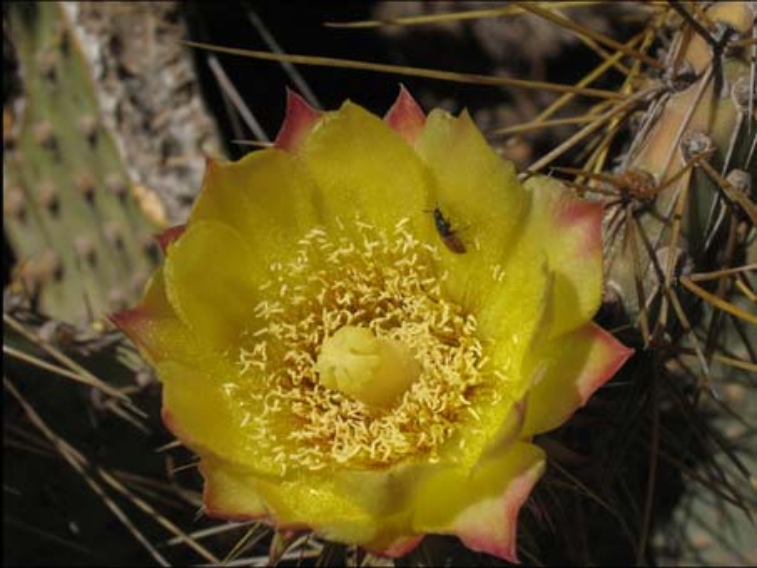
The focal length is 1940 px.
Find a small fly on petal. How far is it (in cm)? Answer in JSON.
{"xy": [448, 233], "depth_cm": 28.2}
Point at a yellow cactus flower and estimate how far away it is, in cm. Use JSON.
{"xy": [375, 329], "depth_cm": 30.2}
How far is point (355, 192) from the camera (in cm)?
28.9
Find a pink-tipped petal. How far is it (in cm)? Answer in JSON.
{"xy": [569, 251], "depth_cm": 26.5}
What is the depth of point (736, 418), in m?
0.306
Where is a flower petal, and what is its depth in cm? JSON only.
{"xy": [470, 202], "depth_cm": 27.8}
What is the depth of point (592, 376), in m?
0.259
